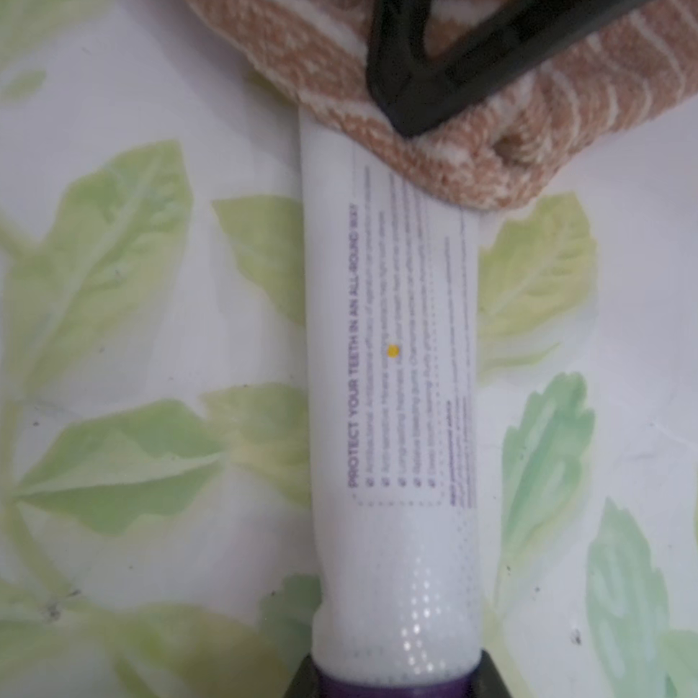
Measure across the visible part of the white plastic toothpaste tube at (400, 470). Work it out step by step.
Actual span ≈ 3.3 cm
Edges: (311, 473), (474, 469)
Span in the image = sqrt((474 - 311)^2 + (473 - 469)^2) = 163 px
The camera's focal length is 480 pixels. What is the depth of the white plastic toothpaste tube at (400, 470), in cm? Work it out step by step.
Depth = focal length * actual span / span in the image = 480 * 3.3 / 163 = 9.7 cm
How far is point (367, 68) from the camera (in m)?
0.103
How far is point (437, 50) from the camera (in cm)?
9.8
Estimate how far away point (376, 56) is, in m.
0.100
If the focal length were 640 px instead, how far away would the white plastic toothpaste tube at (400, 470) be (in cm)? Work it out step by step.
Depth = focal length * actual span / span in the image = 640 * 3.3 / 163 = 13.0 cm
